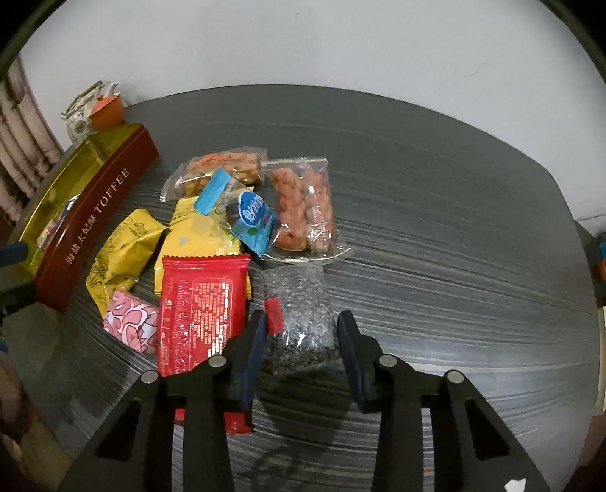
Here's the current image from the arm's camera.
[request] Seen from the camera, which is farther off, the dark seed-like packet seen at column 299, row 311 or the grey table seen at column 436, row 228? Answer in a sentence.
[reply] The grey table lies farther out.
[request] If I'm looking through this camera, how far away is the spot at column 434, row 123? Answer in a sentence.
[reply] I'd estimate 26.6 cm.
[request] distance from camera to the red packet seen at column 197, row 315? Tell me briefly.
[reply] 12.4 cm, roughly.
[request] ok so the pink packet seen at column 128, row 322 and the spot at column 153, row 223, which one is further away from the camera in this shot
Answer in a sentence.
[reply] The spot at column 153, row 223 is the more distant one.
